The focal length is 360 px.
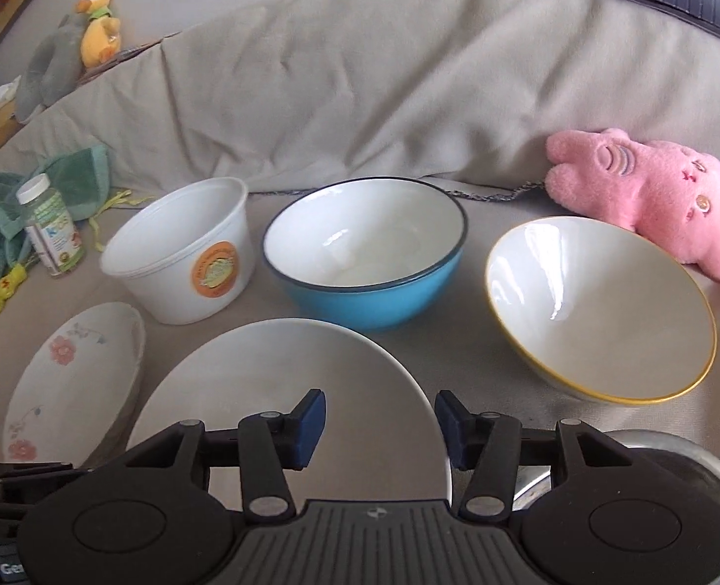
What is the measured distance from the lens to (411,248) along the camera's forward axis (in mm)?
279

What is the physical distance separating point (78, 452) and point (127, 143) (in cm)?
58.1

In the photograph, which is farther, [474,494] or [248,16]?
[248,16]

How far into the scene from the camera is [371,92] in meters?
0.400

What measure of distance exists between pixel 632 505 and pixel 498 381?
0.176 meters

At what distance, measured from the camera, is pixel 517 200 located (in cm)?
38.0

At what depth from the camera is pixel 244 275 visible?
1.005 feet

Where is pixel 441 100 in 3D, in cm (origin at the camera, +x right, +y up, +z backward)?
(9.0, 22.0, -37.1)

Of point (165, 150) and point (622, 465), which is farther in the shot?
point (165, 150)

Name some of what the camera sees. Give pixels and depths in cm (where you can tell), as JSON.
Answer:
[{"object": "yellow-rimmed bowl", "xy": [599, 309], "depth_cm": 22.8}, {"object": "small bottle", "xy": [52, 226]}, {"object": "pink plush toy", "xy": [653, 196], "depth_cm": 26.7}, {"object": "white plastic tub", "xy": [185, 255], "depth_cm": 24.6}, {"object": "blue bowl", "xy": [367, 255], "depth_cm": 29.8}]

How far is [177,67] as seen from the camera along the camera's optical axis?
1.471 feet

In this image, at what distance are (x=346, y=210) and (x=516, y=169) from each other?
0.747 feet

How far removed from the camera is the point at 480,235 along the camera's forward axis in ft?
1.099

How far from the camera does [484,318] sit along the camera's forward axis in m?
0.255

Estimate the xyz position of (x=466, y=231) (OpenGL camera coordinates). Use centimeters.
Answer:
(6.5, 3.9, -22.0)

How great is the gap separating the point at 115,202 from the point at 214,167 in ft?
0.871

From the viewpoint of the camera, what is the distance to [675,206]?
0.824 ft

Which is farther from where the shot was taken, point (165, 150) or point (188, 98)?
point (165, 150)
